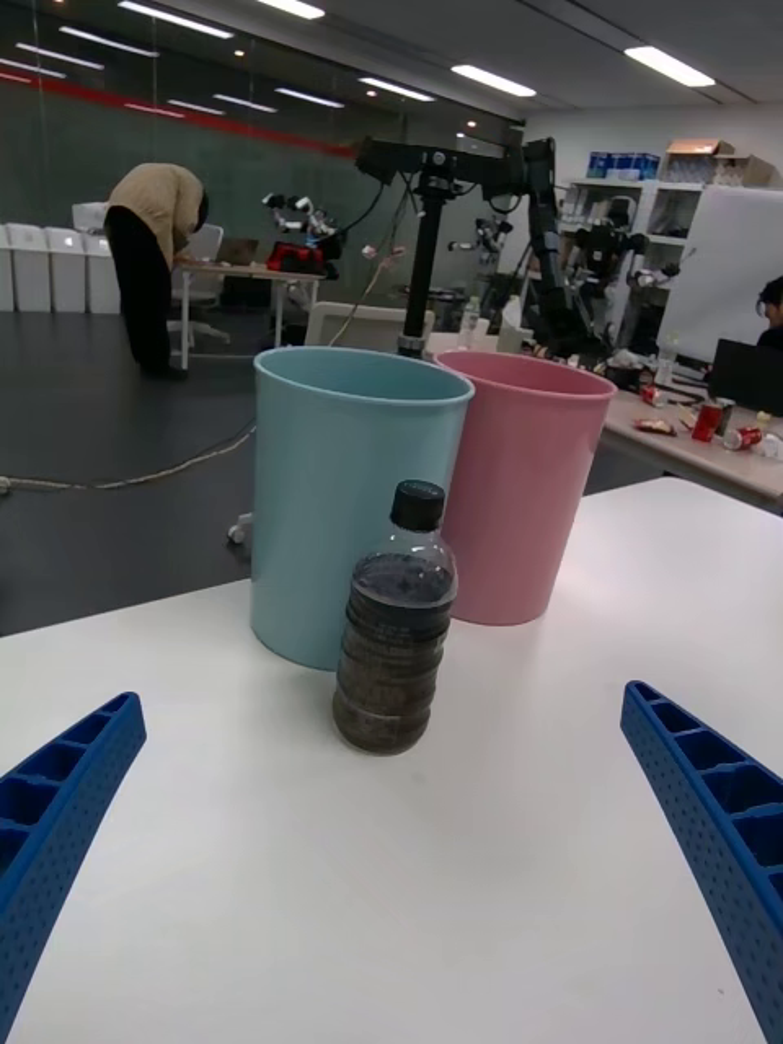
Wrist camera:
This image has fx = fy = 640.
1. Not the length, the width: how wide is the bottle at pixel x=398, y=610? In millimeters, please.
Approx. 64 millimeters.
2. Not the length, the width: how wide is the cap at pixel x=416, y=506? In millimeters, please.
Approx. 29 millimeters.
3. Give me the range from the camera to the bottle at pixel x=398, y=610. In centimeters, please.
Approx. 38.4 centimeters.
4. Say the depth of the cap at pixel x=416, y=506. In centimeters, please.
Approx. 37.6 centimeters.
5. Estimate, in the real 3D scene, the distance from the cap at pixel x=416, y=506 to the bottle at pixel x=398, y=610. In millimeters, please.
Approx. 64 millimeters.
